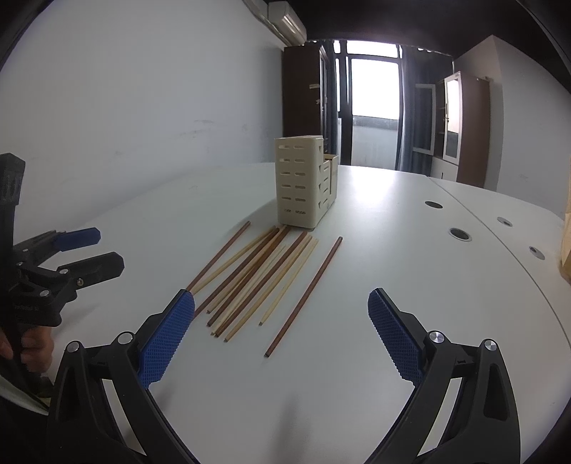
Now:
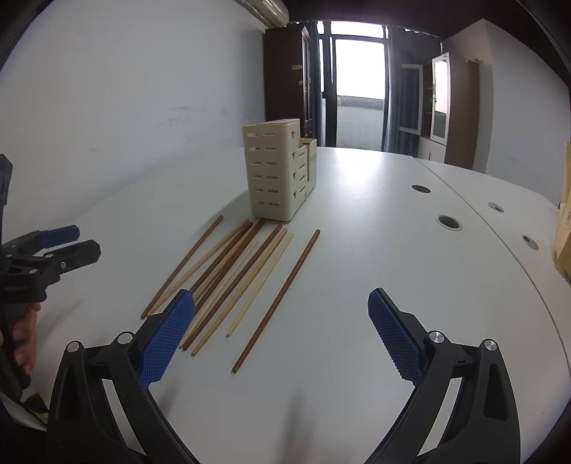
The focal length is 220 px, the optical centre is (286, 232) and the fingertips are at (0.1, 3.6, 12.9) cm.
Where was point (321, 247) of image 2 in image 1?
[343, 253]
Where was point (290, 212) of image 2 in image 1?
[314, 221]
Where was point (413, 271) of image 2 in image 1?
[426, 276]
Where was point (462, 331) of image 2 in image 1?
[468, 333]
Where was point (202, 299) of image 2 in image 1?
[234, 293]
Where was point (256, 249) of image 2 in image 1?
[284, 252]
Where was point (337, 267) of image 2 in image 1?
[358, 270]
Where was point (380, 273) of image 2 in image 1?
[395, 279]
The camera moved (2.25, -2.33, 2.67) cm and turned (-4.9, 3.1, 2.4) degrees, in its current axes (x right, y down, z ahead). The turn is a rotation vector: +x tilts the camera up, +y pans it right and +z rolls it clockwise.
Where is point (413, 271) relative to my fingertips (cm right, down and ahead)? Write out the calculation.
In image 1: (426, 276)
Lens distortion: too large to triangulate
Depth ≈ 26.7 cm
Right of the camera ≈ 17.8 cm
Down from the camera ≈ 5.4 cm
Offset = (right, down, depth) − fingertips = (17.8, 5.4, 26.7) − (0.1, 3.6, 12.9) = (17.7, 1.8, 13.8) cm
Between the fingers? no
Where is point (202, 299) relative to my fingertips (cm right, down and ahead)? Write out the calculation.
In image 1: (234, 293)
Lens distortion: too large to triangulate
Depth ≈ 23.7 cm
Right of the camera ≈ -9.9 cm
Down from the camera ≈ 7.9 cm
Offset = (right, down, depth) − fingertips = (-9.9, 7.9, 23.7) − (0.1, 3.6, 12.9) = (-10.0, 4.3, 10.8) cm
Between the fingers? no
